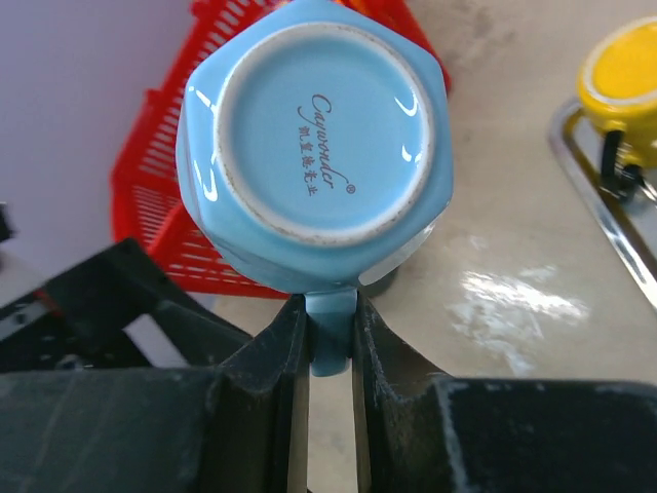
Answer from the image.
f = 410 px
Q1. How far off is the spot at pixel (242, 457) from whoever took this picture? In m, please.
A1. 0.049

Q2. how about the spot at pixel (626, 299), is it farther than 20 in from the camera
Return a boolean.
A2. false

